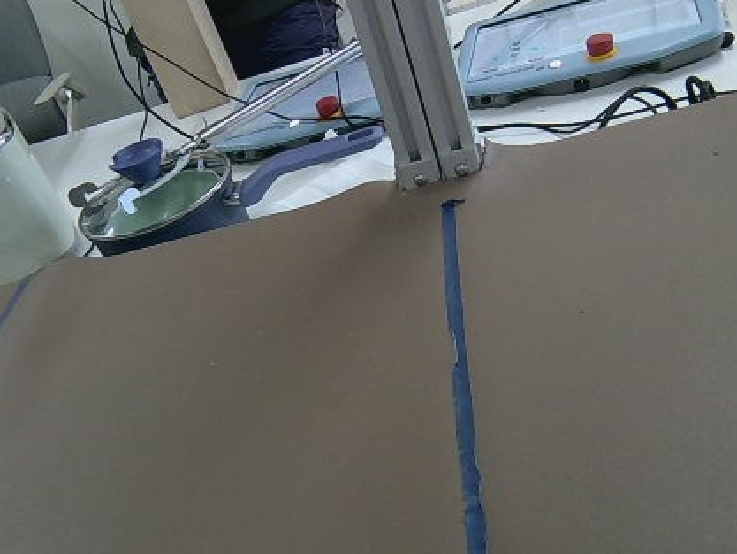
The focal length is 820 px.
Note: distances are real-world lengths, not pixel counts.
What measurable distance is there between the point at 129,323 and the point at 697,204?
417 mm

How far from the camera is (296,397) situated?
19.63 inches

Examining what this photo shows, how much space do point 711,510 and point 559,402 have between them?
0.10 meters

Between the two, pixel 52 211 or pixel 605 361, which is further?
pixel 52 211

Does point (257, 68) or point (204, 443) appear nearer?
point (204, 443)

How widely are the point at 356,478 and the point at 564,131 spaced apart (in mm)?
547

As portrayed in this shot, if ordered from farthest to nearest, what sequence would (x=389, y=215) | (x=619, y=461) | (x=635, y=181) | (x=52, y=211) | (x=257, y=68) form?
(x=257, y=68) > (x=52, y=211) > (x=389, y=215) > (x=635, y=181) > (x=619, y=461)

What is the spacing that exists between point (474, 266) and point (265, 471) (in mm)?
198

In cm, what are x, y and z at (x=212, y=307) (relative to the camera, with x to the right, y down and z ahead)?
(-11.8, 2.3, 61.3)

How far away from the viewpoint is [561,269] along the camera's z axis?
1.702 feet

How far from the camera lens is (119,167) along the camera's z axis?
816 millimetres

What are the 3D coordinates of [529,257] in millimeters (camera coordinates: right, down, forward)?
(105, -13, 540)

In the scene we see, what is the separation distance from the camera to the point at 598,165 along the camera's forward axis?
60.4cm

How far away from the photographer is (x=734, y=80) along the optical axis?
0.84 m

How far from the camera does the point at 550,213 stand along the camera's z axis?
572 millimetres

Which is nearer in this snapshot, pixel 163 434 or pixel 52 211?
pixel 163 434

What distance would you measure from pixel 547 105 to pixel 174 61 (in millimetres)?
582

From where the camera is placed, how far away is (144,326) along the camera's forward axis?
623mm

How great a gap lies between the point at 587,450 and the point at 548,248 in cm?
17.6

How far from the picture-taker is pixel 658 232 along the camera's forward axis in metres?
0.52

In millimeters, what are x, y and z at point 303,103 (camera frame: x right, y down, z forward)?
(-84, -222, 1054)

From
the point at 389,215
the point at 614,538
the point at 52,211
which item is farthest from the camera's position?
the point at 52,211

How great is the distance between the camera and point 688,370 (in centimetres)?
42.0
